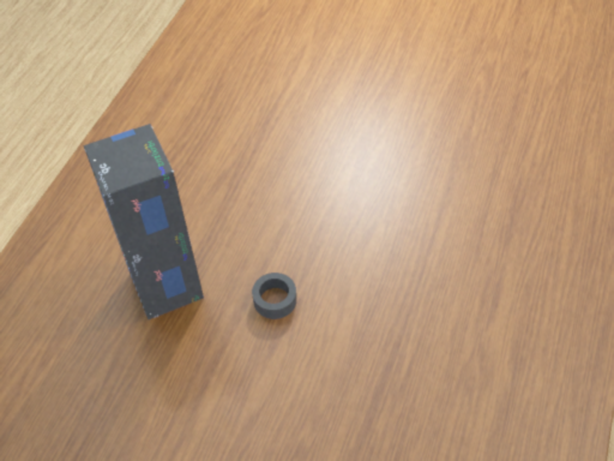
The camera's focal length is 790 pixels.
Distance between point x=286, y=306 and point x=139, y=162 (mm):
227 mm
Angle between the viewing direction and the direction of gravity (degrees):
37°
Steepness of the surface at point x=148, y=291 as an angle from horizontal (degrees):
90°
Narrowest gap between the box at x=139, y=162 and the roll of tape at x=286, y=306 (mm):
54 mm
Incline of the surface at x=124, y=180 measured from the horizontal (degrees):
1°
